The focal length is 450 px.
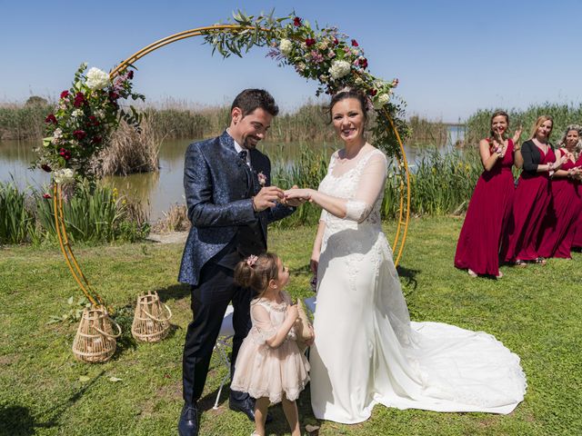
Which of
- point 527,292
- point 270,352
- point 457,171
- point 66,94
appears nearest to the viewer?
point 270,352

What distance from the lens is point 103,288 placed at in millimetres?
5773

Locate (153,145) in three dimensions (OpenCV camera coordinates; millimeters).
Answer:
(-4700, -2466, 15398)

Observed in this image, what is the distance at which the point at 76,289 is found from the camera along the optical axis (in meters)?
5.66

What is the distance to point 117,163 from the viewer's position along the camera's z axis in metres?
15.0

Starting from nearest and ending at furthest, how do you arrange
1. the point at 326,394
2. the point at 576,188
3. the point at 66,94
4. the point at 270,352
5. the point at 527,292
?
the point at 270,352
the point at 326,394
the point at 66,94
the point at 527,292
the point at 576,188

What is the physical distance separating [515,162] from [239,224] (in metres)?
5.42

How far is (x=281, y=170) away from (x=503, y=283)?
195 inches

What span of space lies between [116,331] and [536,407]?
12.1 feet

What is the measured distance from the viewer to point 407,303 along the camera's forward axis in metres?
5.33

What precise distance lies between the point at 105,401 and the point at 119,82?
9.28ft

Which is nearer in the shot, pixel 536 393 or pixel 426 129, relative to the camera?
pixel 536 393

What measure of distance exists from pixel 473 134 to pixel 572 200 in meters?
13.4

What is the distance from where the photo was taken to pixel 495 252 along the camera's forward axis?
6.09 m

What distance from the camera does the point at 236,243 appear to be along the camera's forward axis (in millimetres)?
2943

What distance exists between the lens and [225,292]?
298cm

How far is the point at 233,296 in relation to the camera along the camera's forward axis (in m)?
3.11

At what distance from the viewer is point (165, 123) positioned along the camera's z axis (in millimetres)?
23453

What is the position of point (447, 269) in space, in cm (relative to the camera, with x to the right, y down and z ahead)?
(230, 75, 661)

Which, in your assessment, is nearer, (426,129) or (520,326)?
(520,326)

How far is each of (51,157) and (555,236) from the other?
714 cm

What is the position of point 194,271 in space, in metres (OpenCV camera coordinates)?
(-0.63, 0.34, 2.92)

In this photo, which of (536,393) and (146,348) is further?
(146,348)
